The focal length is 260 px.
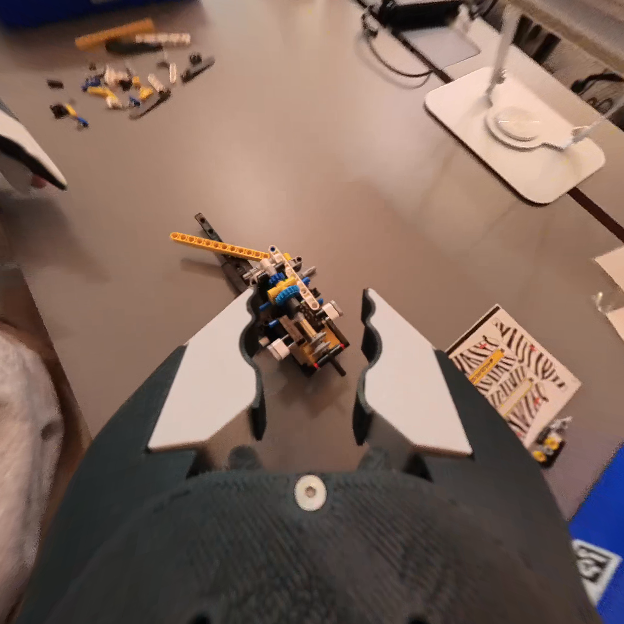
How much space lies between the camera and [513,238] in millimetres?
309

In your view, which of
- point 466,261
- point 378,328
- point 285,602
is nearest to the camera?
point 285,602

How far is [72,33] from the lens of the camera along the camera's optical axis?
35.8cm

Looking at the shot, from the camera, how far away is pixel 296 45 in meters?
0.391

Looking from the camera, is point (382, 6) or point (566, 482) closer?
point (566, 482)

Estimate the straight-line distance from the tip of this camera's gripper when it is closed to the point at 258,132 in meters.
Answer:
0.284

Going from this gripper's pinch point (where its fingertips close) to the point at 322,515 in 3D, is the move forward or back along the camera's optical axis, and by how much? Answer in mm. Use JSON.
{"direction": "back", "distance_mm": 106}

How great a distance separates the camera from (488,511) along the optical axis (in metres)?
0.051

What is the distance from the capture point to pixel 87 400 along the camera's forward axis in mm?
218

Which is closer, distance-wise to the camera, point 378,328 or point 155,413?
point 155,413

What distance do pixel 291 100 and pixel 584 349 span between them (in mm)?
454

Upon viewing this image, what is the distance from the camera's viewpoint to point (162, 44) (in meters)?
0.361

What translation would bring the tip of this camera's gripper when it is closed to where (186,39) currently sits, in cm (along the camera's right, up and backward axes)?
(-17.4, 36.4, -21.0)

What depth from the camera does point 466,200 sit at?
0.322 metres

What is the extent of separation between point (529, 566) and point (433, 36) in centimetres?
64.5

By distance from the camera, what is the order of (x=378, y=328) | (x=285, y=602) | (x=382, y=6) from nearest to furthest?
(x=285, y=602), (x=378, y=328), (x=382, y=6)

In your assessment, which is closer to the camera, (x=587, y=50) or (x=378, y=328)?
(x=378, y=328)

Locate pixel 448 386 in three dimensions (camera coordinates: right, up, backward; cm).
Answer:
(4.0, -2.2, -7.6)

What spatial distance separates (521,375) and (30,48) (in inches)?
27.81

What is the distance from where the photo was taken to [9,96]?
0.314 meters

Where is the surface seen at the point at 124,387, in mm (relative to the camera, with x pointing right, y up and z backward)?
(-160, -65, -223)

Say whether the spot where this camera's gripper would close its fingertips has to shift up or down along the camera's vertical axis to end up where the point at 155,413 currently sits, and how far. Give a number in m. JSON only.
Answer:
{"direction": "down", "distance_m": 0.041}

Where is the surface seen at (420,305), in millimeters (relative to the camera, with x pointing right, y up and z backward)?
(112, 7, -271)

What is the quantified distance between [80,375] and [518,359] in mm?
404

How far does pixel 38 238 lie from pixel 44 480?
8.70 inches

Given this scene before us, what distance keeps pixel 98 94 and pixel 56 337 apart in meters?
0.312

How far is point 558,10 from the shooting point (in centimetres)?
21.8
